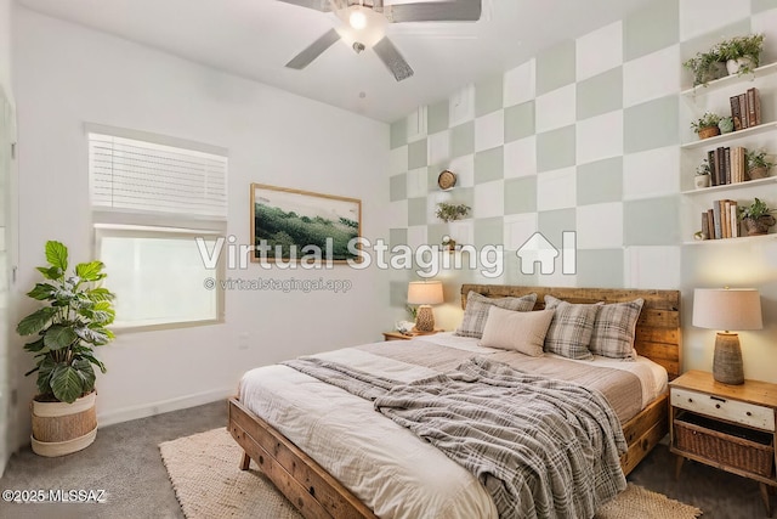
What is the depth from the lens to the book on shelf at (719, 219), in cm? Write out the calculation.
Opposite edges: (718, 200), (718, 238)
True size across the view ≈ 24.0 cm
Apparent size = 238 − 200 = 38 px
Focal length ≈ 400 px
Distance from the camera = focal length × true size / apparent size = 400 × 24.0 / 38 = 252.6 cm
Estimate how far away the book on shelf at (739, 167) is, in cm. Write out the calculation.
Opposite edges: (737, 146), (739, 182)
True size across the view ≈ 22.0 cm
Apparent size = √((739 − 737)² + (182 − 146)²) = 36 px
Distance from the camera = focal length × true size / apparent size = 400 × 22.0 / 36 = 244.4 cm
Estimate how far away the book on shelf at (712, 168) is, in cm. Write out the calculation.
Opposite edges: (710, 150), (713, 185)
True size across the view ≈ 22.7 cm
Apparent size = √((713 − 710)² + (185 − 150)²) = 35 px
Distance from the camera = focal length × true size / apparent size = 400 × 22.7 / 35 = 259.4 cm
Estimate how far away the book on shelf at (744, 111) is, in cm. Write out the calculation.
Opposite edges: (743, 93), (745, 128)
True size across the view ≈ 21.3 cm
Apparent size = √((745 − 743)² + (128 − 93)²) = 35 px
Distance from the camera = focal length × true size / apparent size = 400 × 21.3 / 35 = 243.4 cm
